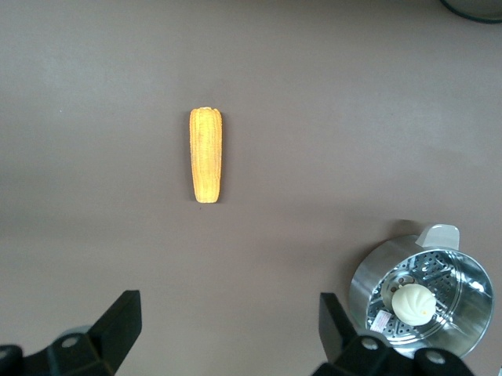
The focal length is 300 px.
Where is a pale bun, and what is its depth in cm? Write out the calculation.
Pixel: (412, 304)
Opposite edges: (413, 283), (413, 326)
Size in the image = 326 - 283 = 43 px
True size ≈ 7.8 cm
Distance from the camera = focal length × true size / size in the image = 300 × 7.8 / 43 = 54.4 cm
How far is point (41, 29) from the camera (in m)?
0.463
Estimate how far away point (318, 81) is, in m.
0.513
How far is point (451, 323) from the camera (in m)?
0.603
